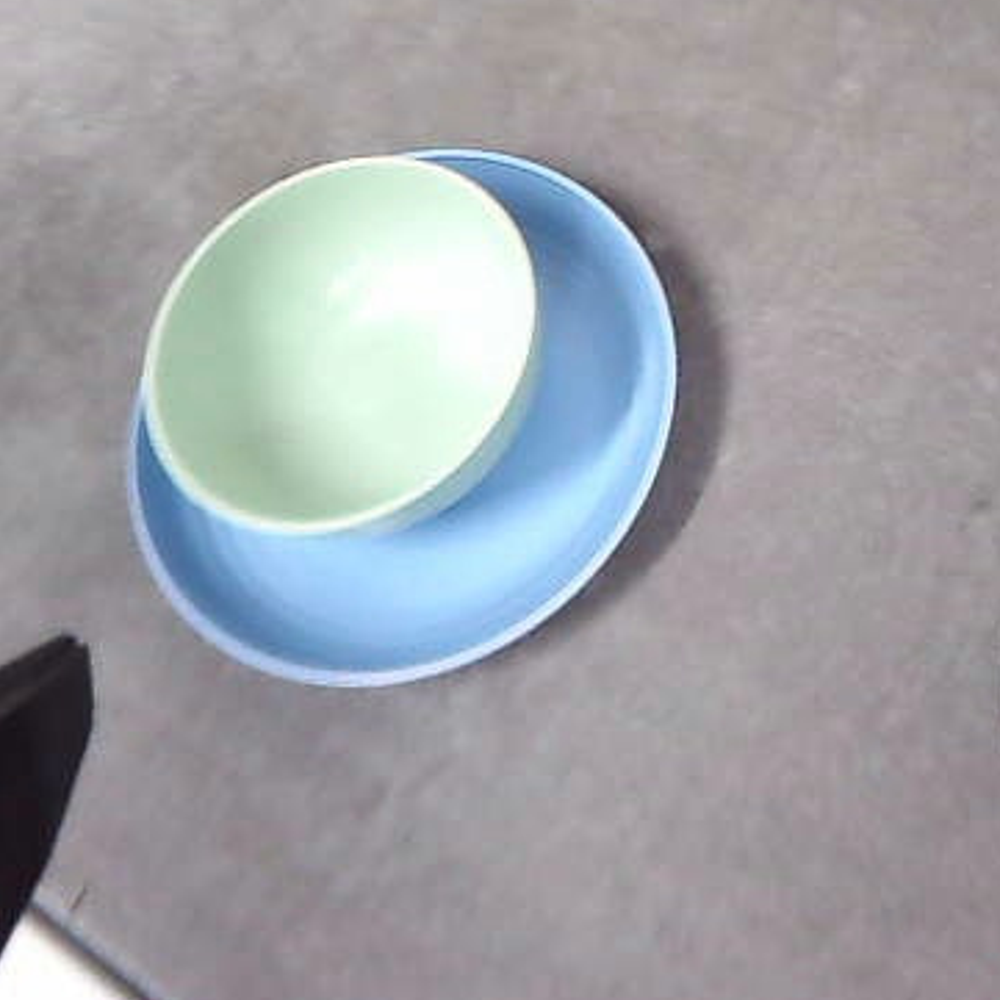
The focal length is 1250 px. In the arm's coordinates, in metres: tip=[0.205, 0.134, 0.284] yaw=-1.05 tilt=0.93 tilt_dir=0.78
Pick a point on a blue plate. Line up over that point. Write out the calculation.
Blue plate: at (344, 610)
Where the gripper would land: (855, 941)
Offset right in the image ≈ -0.152 m
Offset up in the image ≈ 0.100 m
Image right, in the arm's axes = (cos(yaw), sin(yaw)) = (cos(-1.05), sin(-1.05)) = (0.498, -0.867)
Image up, in the arm's axes = (-sin(yaw), cos(yaw)) = (0.867, 0.498)
Move = offset right × image right + offset up × image up = -0.152 × (0.498, -0.867) + 0.100 × (0.867, 0.498) = (0.011, 0.182) m
Goal = tip + move = (0.205, 0.134) + (0.011, 0.182) = (0.216, 0.316) m
Distance to move = √(0.011² + 0.182²) = 0.182 m
Lined up already (within 0.02 m)? 0.182 ≥ 0.02, so no
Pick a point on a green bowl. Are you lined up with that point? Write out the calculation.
Green bowl: at (339, 355)
Where the gripper would land: (855, 941)
Offset right in the image ≈ -0.157 m
Offset up in the image ≈ 0.192 m
Image right, in the arm's axes = (cos(yaw), sin(yaw)) = (cos(-1.05), sin(-1.05)) = (0.498, -0.867)
Image up, in the arm's axes = (-sin(yaw), cos(yaw)) = (0.867, 0.498)
Move = offset right × image right + offset up × image up = -0.157 × (0.498, -0.867) + 0.192 × (0.867, 0.498) = (0.088, 0.232) m
Goal = tip + move = (0.205, 0.134) + (0.088, 0.232) = (0.293, 0.366) m
Distance to move = √(0.088² + 0.232²) = 0.248 m
Lined up (within 0.02 m)? 0.248 ≥ 0.02, so no
